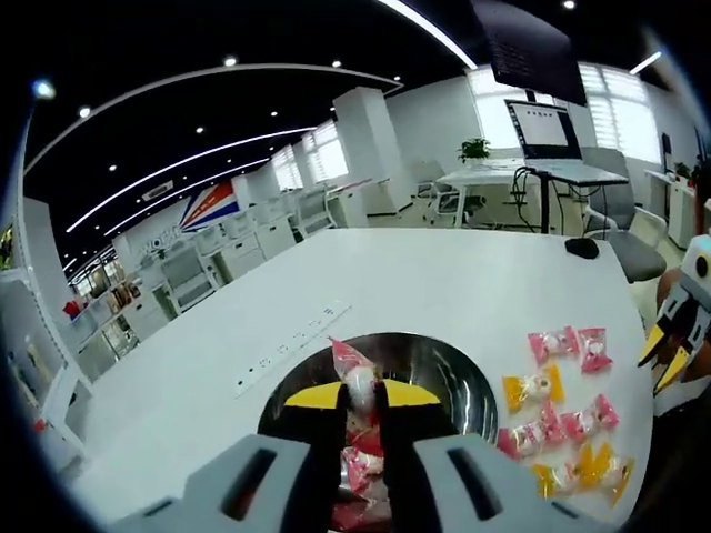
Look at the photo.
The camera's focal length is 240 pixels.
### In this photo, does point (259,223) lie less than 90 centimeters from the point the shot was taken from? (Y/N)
N

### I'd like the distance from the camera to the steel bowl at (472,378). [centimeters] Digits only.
16.4

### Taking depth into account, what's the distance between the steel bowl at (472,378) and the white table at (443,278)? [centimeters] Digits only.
33.0

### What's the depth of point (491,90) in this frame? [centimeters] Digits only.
285.4

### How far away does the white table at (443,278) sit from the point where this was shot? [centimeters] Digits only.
47.6

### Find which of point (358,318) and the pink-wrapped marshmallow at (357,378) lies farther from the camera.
point (358,318)

